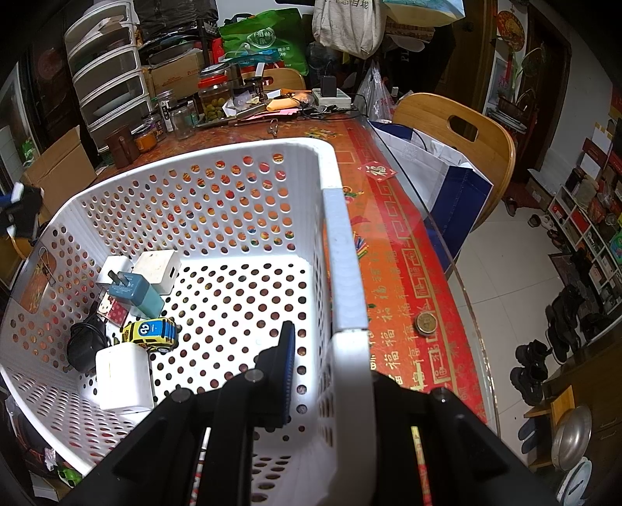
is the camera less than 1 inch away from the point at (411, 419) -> no
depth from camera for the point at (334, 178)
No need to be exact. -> 5 inches
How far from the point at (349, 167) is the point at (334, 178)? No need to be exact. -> 11 inches
